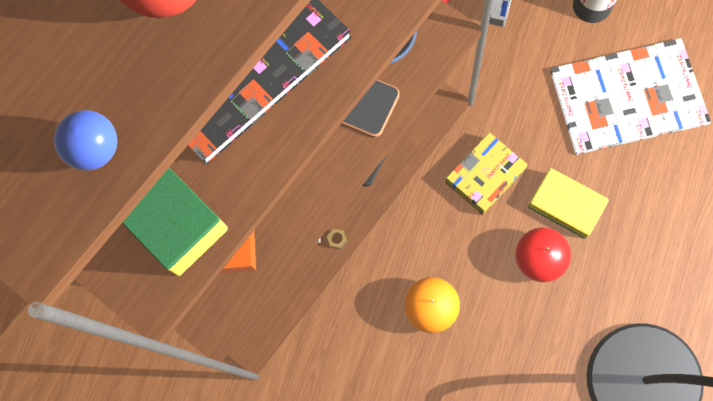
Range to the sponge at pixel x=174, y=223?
Roughly 72.1 cm from the viewpoint.
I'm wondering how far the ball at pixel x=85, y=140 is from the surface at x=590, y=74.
About 96.0 cm, straight-line.
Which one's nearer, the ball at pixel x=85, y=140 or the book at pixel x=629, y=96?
The ball is nearer the lens.
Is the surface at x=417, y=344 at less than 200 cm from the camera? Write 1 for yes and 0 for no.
1
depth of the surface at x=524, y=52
Roughly 131.6 cm from the viewpoint.
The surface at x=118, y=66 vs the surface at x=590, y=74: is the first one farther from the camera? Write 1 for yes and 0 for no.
0
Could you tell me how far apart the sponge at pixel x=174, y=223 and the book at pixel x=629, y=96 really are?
Best guess: 81.1 cm.
